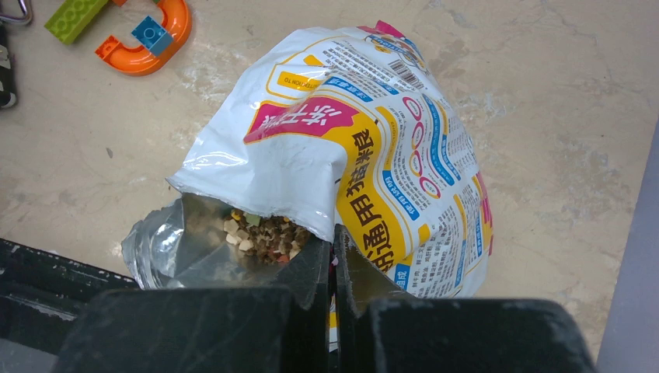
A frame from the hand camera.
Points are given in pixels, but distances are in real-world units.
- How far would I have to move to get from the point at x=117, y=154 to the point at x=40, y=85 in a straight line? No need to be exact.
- ~5 inches
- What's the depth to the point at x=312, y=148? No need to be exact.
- ~6 inches
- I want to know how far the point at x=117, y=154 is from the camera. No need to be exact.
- ~17 inches
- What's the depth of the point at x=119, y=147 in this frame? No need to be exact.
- ~17 inches
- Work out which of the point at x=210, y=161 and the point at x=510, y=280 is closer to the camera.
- the point at x=210, y=161
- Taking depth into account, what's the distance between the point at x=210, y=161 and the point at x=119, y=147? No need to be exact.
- ~12 inches
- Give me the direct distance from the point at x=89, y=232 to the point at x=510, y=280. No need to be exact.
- ~21 inches
